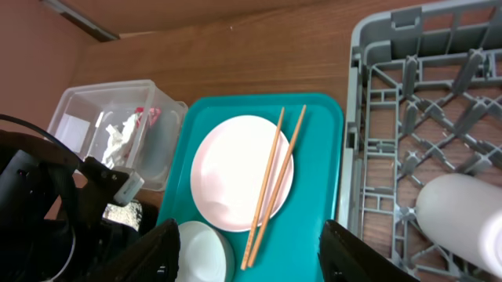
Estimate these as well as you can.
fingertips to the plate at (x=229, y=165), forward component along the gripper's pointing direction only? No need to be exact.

Around 30 cm to go.

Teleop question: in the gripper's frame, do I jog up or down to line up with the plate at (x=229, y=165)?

To aim directly at the plate at (x=229, y=165), the end effector must shift, in its own frame, down.

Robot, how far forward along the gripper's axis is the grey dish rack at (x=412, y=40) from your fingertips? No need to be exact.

26 cm ahead.

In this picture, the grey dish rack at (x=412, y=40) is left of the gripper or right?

Looks like right.

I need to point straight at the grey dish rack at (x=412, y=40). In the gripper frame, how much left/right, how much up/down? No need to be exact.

It's 20 cm to the right and 5 cm up.

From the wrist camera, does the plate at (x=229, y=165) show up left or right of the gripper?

Left, no doubt.

